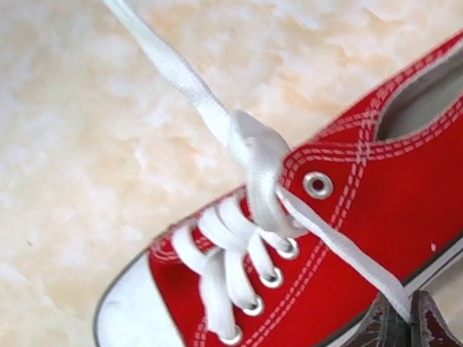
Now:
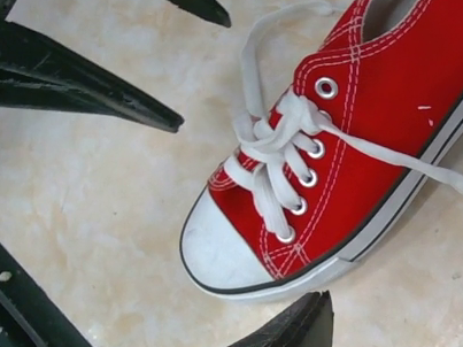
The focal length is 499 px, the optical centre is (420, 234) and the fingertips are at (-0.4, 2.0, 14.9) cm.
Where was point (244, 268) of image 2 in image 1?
out of view
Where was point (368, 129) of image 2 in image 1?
[356, 239]
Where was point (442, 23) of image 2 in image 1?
out of view
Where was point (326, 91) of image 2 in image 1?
[317, 188]
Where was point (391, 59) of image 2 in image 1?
[403, 167]
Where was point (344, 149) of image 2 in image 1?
[322, 257]
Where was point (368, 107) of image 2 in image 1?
[362, 215]
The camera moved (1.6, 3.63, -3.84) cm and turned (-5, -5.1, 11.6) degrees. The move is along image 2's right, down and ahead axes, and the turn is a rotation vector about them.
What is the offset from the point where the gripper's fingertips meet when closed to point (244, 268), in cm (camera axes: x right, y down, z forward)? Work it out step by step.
In image 1: out of view, so can't triangulate
Estimated depth ~ 25.9 cm
Right of the camera = (x - centre x) * depth / focal length = (244 - 420) * 25.9 / 499 = -9.1 cm
Down from the camera = (y - centre y) * depth / focal length = (268 - 234) * 25.9 / 499 = 1.8 cm
Offset = (right, down, depth) - fingertips = (-9.1, 1.8, 25.9) - (-0.4, 2.0, 14.9) = (-8.7, -0.2, 11.0) cm
Would closing now pinch that exact spot? no
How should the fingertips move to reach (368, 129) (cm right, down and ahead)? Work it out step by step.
In image 1: (356, 239)
Lens distortion: small
Corrected for the turn = (356, 239) rotated by (5, 5.1, -11.6) degrees = (398, 204)
Disparity in y = 204 - 129 = 75 px
Pixels from centre = 204 - 234 = -30 px
Depth = (focal length * move down - pixels from centre * move ahead) / disparity = (499 * 3.63 - (-30) * (-3.84)) / 75 = (1811.37 - 115.2) / 75 = 1696.17 / 75 = 22.6 cm
Right of the camera = (x - centre x) * depth / focal length = (368 - 420) * 22.6 / 499 = -2.4 cm
Down from the camera = (y - centre y) * depth / focal length = (129 - 234) * 22.6 / 499 = -4.8 cm
Offset = (right, down, depth) - fingertips = (-2.4, -4.8, 22.6) - (-0.4, 2.0, 14.9) = (-2.0, -6.8, 7.7) cm
Would closing now pinch that exact spot? no
